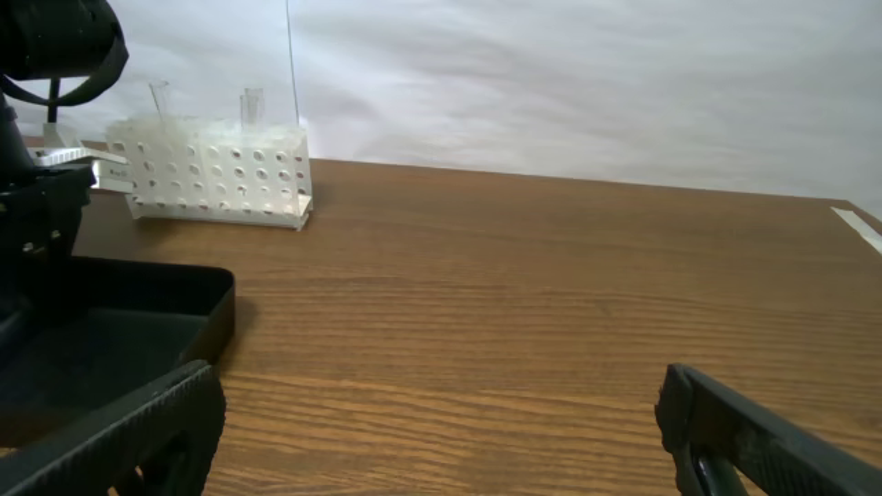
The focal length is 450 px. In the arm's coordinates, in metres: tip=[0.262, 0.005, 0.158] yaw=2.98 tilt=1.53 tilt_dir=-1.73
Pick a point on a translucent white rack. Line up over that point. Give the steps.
Translucent white rack: pixel (218, 170)
Spot straight below the gripper: below the image
Gap right in the image ≈ -0.219 m
Gap up in the image ≈ 0.345 m
Image right, in the arm's axes = (cos(yaw), sin(yaw)) = (cos(2.98), sin(2.98)) = (-0.987, 0.161)
Image up, in the arm's axes = (-sin(yaw), cos(yaw)) = (-0.161, -0.987)
Move = gap right × image right + gap up × image up = -0.219 × (-0.987, 0.161) + 0.345 × (-0.161, -0.987) = (0.161, -0.376) m
New position = tip + move = (0.262, 0.005) + (0.161, -0.376) = (0.423, -0.371) m
Length of the move = √(0.161² + (-0.376)²) = 0.409 m
Lined up already (within 0.02 m)? 0.409 ≥ 0.02, so no
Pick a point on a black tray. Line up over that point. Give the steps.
Black tray: pixel (152, 310)
Spot straight below the gripper: below the image
Gap right in the image ≈ -0.218 m
Gap up in the image ≈ 0.202 m
Image right, in the arm's axes = (cos(yaw), sin(yaw)) = (cos(2.98), sin(2.98)) = (-0.987, 0.161)
Image up, in the arm's axes = (-sin(yaw), cos(yaw)) = (-0.161, -0.987)
Move = gap right × image right + gap up × image up = -0.218 × (-0.987, 0.161) + 0.202 × (-0.161, -0.987) = (0.183, -0.234) m
New position = tip + move = (0.262, 0.005) + (0.183, -0.234) = (0.445, -0.229) m
Length of the move = √(0.183² + (-0.234)²) = 0.297 m
Lined up already (within 0.02 m)? 0.297 ≥ 0.02, so no
